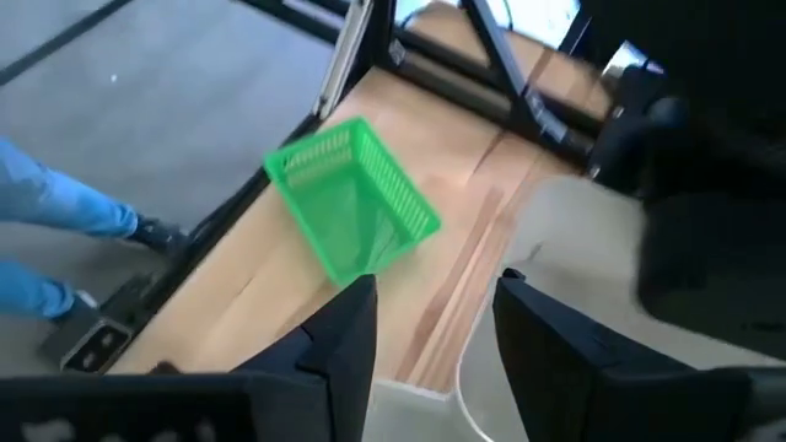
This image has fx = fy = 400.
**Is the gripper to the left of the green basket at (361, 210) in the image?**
no

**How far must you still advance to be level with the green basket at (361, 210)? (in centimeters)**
30.9 cm

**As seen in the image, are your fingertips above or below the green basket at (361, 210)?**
below

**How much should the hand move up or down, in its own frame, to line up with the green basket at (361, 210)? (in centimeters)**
down: 8.3 cm

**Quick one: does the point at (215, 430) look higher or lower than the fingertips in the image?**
lower

